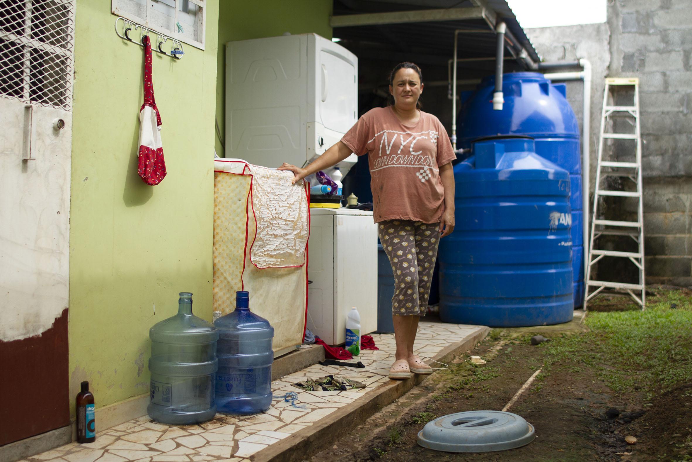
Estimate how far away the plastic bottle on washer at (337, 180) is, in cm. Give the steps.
Edge pixels: (333, 170), (342, 193)
Actual span ≈ 20.0 cm
Span in pixels = sqrt((342 - 333)^2 + (193 - 170)^2) = 25 px
Focal length ≈ 620 px
Depth = focal length * actual span / span in pixels = 620 * 20.0 / 25 = 496.0 cm
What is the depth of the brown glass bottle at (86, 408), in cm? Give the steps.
Edge pixels: (85, 380), (85, 442)
Actual span ≈ 25.7 cm
Span in pixels = 442 - 380 = 62 px
Depth = focal length * actual span / span in pixels = 620 * 25.7 / 62 = 257.0 cm
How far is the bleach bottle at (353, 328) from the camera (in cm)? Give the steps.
Edge pixels: (354, 307), (353, 355)
Actual span ≈ 34.5 cm
Span in pixels = sqrt((354 - 353)^2 + (355 - 307)^2) = 48 px
Depth = focal length * actual span / span in pixels = 620 * 34.5 / 48 = 445.6 cm
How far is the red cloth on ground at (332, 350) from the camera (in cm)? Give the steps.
Edge pixels: (314, 341), (352, 358)
Actual span ≈ 28.8 cm
Span in pixels = sqrt((352 - 314)^2 + (358 - 341)^2) = 42 px
Depth = focal length * actual span / span in pixels = 620 * 28.8 / 42 = 425.1 cm
